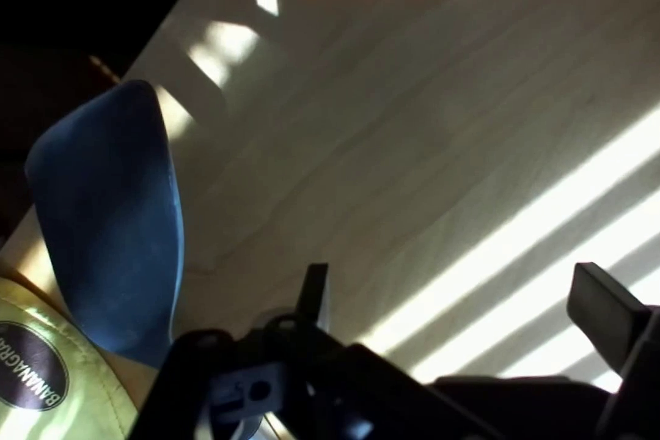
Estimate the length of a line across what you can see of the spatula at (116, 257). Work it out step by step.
Physical size ≈ 12.3 cm
Opposite edges: (83, 104), (140, 364)
Apparent size = √((140 - 83)² + (364 - 104)²) = 266 px
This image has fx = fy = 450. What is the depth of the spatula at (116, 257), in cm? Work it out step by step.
Depth = focal length × physical size / apparent size = 450 × 12.3 / 266 = 20.8 cm
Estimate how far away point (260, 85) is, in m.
0.20
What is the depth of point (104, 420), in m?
0.24
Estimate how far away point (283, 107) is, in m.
0.20
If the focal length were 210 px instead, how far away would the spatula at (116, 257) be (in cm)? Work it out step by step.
Depth = focal length × physical size / apparent size = 210 × 12.3 / 266 = 9.7 cm
